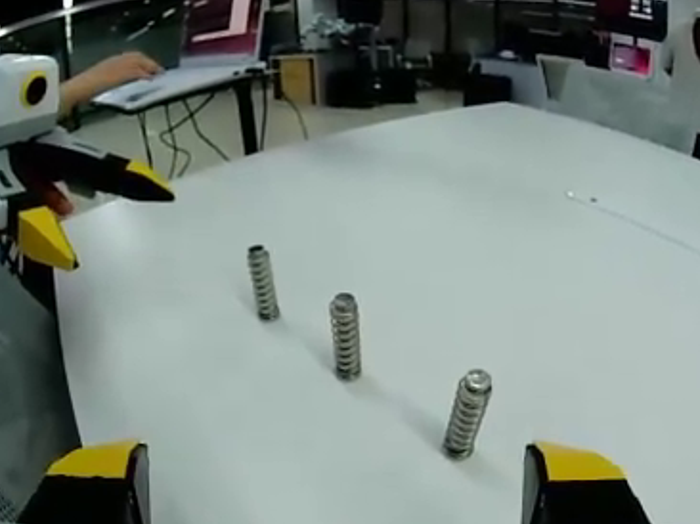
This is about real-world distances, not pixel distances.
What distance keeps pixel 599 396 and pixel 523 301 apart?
10.8 cm

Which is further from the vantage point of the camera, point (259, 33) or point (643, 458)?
point (259, 33)

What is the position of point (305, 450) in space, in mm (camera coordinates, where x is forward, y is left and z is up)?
(201, 23, -102)

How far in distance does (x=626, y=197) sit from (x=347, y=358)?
20.35 inches

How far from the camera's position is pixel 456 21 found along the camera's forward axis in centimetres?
484.7

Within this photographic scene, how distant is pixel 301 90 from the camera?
16.824ft

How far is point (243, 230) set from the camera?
1.428 feet

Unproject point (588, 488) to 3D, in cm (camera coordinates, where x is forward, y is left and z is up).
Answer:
(7.4, -5.8, -5.3)

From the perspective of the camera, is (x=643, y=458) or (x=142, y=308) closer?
(x=643, y=458)

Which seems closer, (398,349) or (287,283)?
(398,349)

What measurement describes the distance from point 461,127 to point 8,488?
0.918 meters

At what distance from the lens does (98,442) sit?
0.648ft

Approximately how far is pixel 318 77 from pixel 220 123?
70.19 inches

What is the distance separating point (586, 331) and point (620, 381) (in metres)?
0.053

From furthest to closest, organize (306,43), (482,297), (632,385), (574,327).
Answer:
1. (306,43)
2. (482,297)
3. (574,327)
4. (632,385)

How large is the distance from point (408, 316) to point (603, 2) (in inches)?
175.90

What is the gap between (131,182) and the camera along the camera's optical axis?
0.850 ft

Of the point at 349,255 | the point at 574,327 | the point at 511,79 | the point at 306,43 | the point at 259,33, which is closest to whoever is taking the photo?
the point at 574,327

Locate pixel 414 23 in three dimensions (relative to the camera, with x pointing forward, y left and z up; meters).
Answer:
(5.108, -0.978, 3.447)

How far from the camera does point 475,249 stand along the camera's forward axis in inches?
14.85

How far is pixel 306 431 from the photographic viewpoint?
212mm

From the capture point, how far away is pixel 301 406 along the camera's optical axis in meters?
0.227

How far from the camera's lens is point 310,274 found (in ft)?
1.154
